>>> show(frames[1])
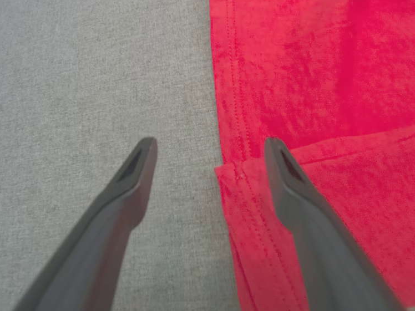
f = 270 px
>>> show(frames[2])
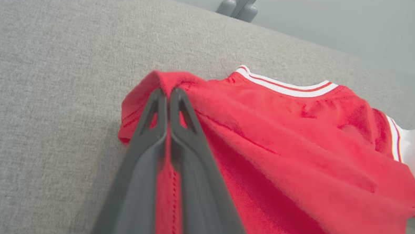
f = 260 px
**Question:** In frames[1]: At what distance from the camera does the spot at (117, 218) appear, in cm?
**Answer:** The camera is 7.5 cm from the spot at (117, 218).

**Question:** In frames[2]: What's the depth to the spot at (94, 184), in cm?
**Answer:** It's about 16.9 cm away.

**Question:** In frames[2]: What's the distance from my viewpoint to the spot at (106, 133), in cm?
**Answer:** Close to 18.9 cm.

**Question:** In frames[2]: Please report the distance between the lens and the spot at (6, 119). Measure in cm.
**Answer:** The camera is 15.8 cm from the spot at (6, 119).

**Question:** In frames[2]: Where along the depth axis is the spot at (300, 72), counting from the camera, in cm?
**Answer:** Around 36.1 cm.

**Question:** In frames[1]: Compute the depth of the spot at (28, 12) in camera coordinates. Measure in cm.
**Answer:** That's 24.4 cm.

